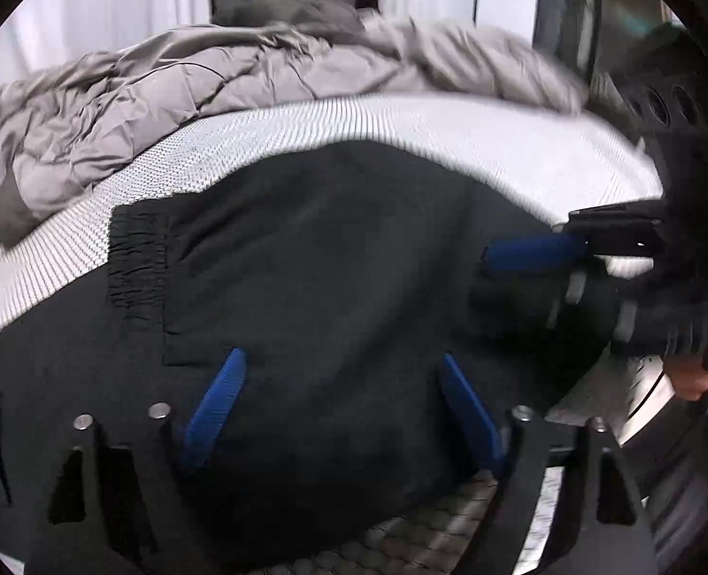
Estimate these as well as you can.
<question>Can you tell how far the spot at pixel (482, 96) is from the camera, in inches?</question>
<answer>About 21.6 in from the camera.</answer>
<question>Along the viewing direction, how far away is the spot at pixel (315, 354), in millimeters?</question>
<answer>Approximately 143 mm.</answer>
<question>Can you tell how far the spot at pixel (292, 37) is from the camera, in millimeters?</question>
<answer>I'd say 534 mm.</answer>
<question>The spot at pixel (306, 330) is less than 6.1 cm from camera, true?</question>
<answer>no</answer>
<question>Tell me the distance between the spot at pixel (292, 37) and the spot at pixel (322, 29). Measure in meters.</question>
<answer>Somewhere around 0.079 m.</answer>
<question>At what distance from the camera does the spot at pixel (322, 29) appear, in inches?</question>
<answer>Looks like 21.2 in.</answer>
